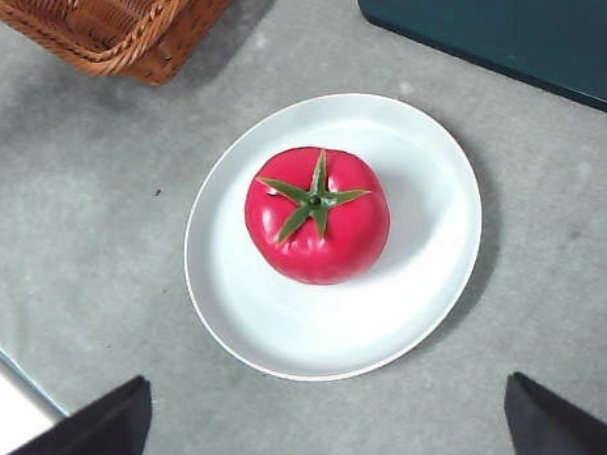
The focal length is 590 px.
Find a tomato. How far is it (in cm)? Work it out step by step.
Position in the image: (315, 207)
Edge pixels: (245, 215), (389, 215)
Size in the image = 389 - 245 = 144 px
True size ≈ 8.0 cm
Distance = focal length × true size / size in the image = 590 × 8.0 / 144 = 32.8 cm
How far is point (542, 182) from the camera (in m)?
0.34
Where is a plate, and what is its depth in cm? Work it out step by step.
Position in the image: (296, 331)
Edge pixels: (223, 346), (442, 127)
Size in the image = √((442 - 223)² + (346 - 127)²) = 310 px
True size ≈ 18.6 cm
Distance = focal length × true size / size in the image = 590 × 18.6 / 310 = 35.4 cm
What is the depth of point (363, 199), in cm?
31.2
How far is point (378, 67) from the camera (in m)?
0.41
